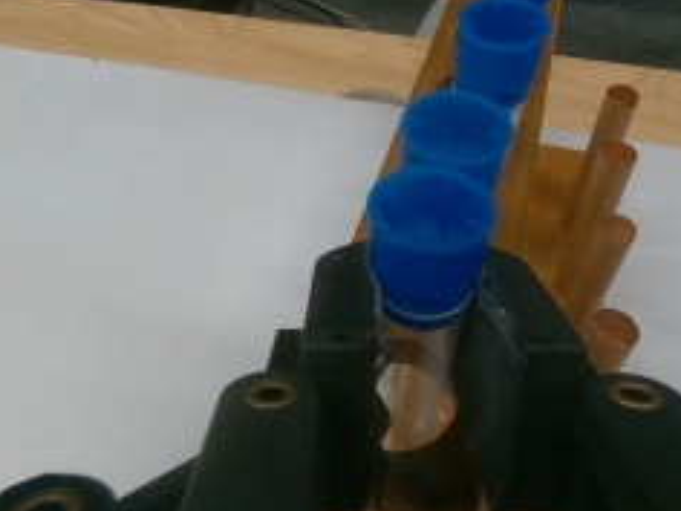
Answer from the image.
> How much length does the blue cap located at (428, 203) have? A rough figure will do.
2cm
